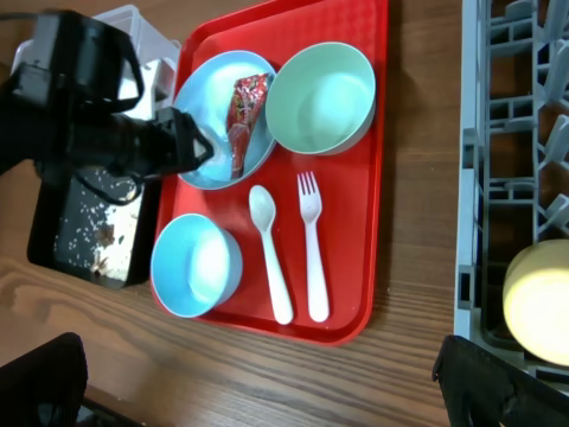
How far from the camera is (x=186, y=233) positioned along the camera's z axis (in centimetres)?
47.6

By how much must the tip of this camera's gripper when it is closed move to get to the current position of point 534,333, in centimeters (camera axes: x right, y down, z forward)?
(15.4, 3.7, 14.1)

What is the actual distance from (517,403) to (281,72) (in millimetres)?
396

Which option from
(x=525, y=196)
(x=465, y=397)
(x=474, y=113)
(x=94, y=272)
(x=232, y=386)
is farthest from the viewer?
(x=94, y=272)

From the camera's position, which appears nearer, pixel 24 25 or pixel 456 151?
pixel 456 151

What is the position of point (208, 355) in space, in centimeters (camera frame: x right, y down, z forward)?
(-9.4, 17.3, 46.5)

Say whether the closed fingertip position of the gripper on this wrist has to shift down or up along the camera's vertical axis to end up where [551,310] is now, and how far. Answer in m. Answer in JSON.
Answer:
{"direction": "down", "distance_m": 0.021}

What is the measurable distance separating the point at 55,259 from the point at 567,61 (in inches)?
28.47

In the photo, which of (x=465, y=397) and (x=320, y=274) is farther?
(x=320, y=274)

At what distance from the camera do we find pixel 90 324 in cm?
57.5

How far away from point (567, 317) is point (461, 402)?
185 millimetres

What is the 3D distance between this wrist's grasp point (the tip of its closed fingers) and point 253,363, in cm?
36.7

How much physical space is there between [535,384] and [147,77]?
1.750 feet

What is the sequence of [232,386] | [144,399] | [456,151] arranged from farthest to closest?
[144,399] > [232,386] > [456,151]

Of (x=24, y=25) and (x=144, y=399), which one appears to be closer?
(x=144, y=399)

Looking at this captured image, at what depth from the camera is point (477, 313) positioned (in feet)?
0.903

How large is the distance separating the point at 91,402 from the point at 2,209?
47.6cm

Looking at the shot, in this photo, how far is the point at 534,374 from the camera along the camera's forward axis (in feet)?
0.813

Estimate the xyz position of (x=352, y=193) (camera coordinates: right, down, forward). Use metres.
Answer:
(0.070, -0.020, 0.407)

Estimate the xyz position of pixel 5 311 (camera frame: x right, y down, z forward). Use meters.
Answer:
(-0.536, 0.188, 0.701)

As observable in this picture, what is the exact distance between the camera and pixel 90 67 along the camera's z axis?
0.983ft

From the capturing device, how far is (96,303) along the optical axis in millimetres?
577

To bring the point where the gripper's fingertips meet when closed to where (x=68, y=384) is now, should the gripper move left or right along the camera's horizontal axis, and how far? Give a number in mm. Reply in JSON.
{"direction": "left", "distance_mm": 43}

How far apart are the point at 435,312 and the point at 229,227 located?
0.249m

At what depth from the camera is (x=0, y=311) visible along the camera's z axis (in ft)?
2.322

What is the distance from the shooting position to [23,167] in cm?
75.2

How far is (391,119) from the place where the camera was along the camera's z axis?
40.5 cm
